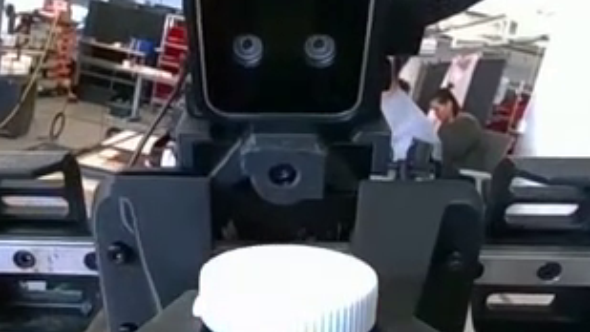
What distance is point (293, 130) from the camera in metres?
0.167

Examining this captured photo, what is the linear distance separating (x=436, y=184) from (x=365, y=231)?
0.068 ft

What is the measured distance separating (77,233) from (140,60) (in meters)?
5.969

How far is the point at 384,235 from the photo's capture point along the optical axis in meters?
0.150

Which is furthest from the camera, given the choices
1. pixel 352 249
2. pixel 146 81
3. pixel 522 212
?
pixel 146 81

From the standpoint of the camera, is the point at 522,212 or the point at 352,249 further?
the point at 522,212

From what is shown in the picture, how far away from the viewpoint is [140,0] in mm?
5845

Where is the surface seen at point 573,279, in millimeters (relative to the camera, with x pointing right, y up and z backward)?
(74, -31, -171)

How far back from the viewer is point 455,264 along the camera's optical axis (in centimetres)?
15.0

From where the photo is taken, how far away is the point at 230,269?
9.4 cm

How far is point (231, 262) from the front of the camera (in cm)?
9.7

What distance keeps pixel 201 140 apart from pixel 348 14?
0.050m

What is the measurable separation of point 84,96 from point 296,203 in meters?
5.978

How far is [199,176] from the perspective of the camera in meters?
0.158

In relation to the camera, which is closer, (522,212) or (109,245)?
(109,245)

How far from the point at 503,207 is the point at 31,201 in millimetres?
138

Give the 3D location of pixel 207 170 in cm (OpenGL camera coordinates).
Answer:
(-2.4, -0.1, -16.4)

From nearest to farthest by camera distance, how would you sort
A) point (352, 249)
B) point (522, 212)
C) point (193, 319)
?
1. point (193, 319)
2. point (352, 249)
3. point (522, 212)

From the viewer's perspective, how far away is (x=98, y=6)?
5.730 metres

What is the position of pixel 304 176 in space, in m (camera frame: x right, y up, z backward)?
(0.002, -0.003, -0.158)

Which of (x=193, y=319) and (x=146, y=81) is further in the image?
(x=146, y=81)

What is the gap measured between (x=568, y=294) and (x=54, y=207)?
15.0cm

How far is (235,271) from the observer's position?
93 mm
